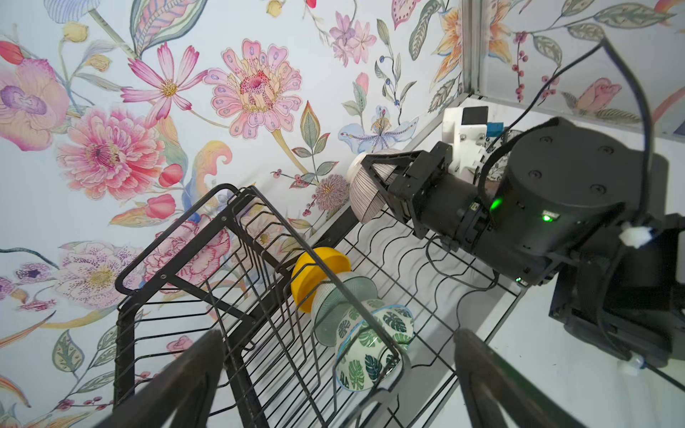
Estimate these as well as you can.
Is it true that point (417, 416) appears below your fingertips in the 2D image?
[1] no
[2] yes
2

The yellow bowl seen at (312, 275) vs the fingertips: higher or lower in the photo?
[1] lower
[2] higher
2

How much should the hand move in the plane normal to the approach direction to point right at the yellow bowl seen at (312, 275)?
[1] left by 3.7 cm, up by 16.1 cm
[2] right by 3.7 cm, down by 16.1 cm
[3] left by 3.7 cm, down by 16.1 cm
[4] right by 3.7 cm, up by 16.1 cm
3

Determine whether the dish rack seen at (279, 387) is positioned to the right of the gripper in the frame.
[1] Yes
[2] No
2

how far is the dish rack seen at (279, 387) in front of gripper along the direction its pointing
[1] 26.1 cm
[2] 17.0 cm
2

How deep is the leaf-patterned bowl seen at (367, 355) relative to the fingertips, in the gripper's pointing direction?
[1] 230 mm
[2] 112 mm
2

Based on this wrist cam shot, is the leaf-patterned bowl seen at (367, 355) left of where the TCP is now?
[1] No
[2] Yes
1

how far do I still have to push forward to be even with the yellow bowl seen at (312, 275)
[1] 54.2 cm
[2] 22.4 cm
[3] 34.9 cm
2

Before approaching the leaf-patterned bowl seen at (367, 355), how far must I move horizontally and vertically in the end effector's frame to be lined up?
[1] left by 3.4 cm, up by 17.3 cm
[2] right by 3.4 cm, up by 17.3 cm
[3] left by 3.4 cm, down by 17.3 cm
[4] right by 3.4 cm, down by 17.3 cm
4

